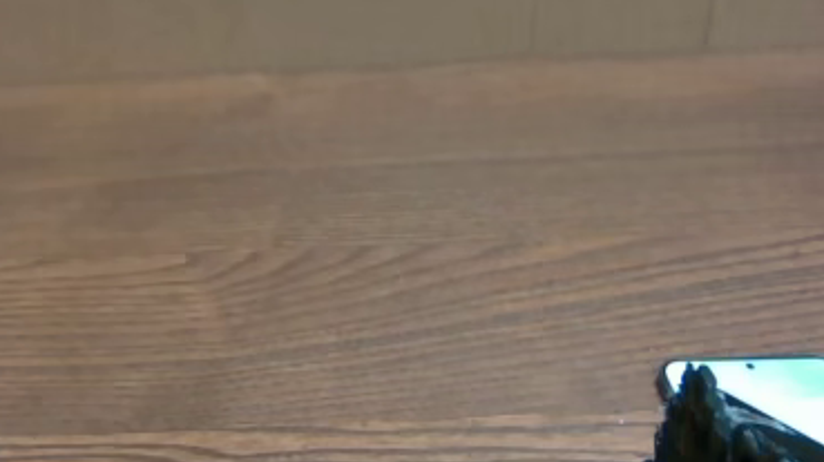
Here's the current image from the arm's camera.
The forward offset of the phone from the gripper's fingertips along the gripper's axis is 0.149 m.
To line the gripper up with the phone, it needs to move 0.191 m to the right.
